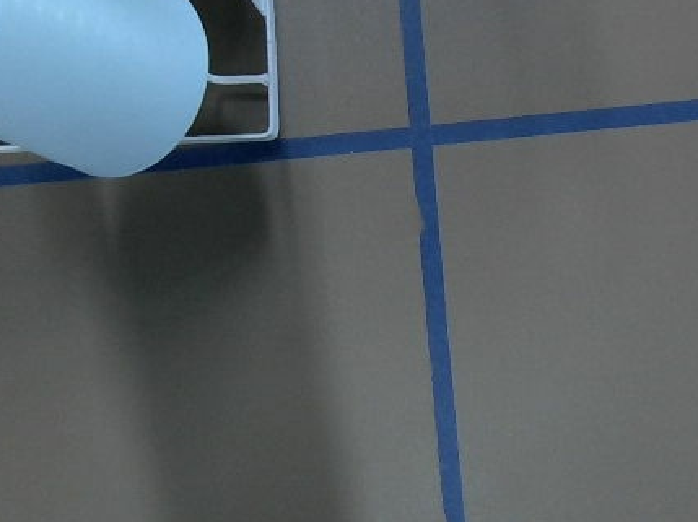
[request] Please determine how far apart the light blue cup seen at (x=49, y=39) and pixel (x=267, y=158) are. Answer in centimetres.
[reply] 15.1 centimeters
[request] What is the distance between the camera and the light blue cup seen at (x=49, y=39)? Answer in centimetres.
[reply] 21.3 centimeters
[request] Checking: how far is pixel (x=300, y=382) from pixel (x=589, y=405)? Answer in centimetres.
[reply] 13.7 centimeters
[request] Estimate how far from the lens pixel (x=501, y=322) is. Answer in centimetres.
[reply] 35.2 centimeters
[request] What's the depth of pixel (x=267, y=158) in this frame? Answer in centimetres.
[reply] 35.7 centimeters
